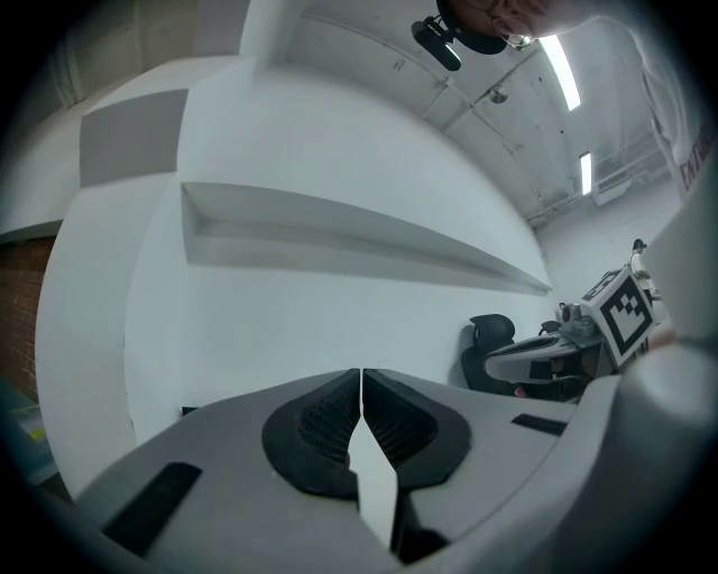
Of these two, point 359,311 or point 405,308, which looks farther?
point 405,308

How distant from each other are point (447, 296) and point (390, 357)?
43.2 cm

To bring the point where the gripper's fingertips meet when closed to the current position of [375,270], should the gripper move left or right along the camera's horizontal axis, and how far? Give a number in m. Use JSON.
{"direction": "right", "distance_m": 0.045}

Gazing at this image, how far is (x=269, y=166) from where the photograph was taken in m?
0.358

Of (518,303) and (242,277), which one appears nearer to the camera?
(242,277)

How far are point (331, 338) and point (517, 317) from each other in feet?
5.515

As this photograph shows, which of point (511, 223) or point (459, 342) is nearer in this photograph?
point (459, 342)

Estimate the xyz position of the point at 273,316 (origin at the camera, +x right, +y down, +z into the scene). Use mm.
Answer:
(-237, 84, 425)

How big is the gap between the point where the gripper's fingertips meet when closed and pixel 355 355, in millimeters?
418

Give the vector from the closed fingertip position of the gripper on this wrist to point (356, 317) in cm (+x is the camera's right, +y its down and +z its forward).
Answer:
(-2.3, 4.9, 42.3)

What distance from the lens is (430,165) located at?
807 millimetres

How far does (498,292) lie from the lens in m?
1.099

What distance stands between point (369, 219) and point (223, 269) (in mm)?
454

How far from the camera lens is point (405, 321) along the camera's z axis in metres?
0.617

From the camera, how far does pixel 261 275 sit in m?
0.440

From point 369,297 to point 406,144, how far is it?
893mm

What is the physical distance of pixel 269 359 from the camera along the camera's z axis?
1.279 feet

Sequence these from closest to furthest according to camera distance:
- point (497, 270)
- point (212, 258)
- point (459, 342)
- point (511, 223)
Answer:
point (212, 258), point (459, 342), point (497, 270), point (511, 223)

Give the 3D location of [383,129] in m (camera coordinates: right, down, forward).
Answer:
(0.120, -0.845, 0.715)

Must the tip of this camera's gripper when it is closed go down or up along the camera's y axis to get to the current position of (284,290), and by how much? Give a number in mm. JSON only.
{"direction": "up", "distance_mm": 39}

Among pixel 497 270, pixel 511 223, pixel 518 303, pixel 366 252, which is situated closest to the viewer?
pixel 366 252

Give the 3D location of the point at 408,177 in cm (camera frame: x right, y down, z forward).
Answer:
(20.4, -46.0, 63.3)

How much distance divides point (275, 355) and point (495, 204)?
81.33 inches

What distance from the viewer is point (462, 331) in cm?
75.9

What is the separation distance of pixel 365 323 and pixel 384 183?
1.603ft

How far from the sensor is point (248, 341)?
379mm

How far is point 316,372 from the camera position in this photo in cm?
43.1
